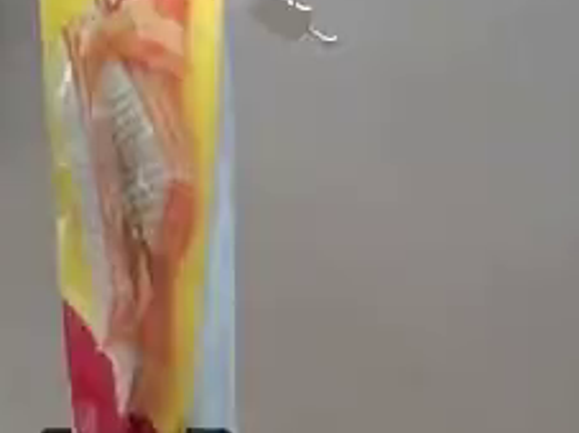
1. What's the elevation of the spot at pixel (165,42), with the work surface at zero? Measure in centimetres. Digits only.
44.6
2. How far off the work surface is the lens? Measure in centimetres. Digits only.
55.6
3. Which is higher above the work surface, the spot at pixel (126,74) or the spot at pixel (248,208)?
spot at pixel (126,74)
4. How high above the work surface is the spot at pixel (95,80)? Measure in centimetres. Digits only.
44.8
